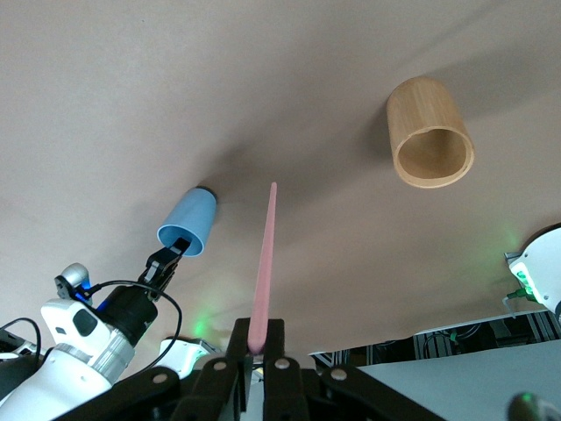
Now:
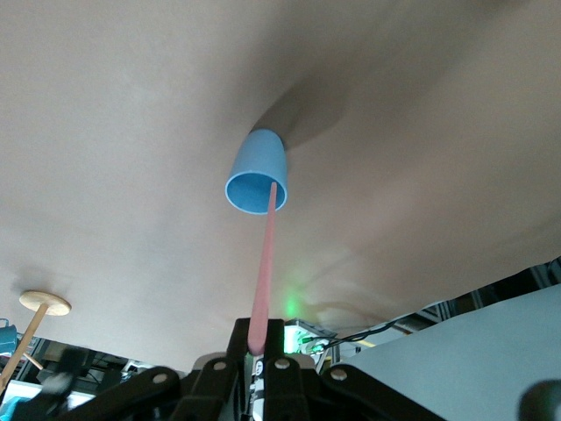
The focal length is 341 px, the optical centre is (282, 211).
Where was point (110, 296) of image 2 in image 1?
[34, 279]
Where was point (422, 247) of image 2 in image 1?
[312, 304]
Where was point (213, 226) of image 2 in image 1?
[147, 245]
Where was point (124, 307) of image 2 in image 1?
[43, 292]
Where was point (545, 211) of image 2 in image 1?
[403, 299]
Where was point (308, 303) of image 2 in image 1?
[215, 328]
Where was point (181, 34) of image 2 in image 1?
[159, 111]
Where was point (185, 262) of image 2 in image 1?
[115, 268]
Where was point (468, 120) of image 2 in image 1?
[352, 223]
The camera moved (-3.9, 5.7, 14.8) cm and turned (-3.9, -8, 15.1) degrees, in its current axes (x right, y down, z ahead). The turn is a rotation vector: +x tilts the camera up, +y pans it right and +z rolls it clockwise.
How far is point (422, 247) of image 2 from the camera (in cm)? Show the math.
Same point in image 1: (312, 304)
Lens distortion: small
Corrected for the turn = (312, 304) rotated by (3.9, 8, -15.1) degrees = (380, 264)
Parallax in x = 380 − 422 = -42 px
Pixels from centre = 380 − 282 = 98 px
Depth = (focal length × move right − pixels from centre × move ahead) ÷ parallax = (341 × (-3.9) − 98 × 14.8) ÷ (-42) = (-1329.9 − 1450.4) ÷ (-42) = -2780.3 ÷ (-42) = 66.2 cm
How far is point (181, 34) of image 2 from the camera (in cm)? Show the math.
Same point in image 1: (159, 111)
Lens distortion: small
Corrected for the turn = (159, 111) rotated by (3.9, 8, -15.1) degrees = (184, 119)
Parallax in y = 119 − 34 = 85 px
Pixels from centre = 119 − 211 = -92 px
Depth = (focal length × move down − pixels from centre × move ahead) ÷ parallax = (341 × 5.7 − (-92) × 14.8) ÷ 85 = (1943.7 − (-1361.6)) ÷ 85 = 3305.3 ÷ 85 = 38.9 cm
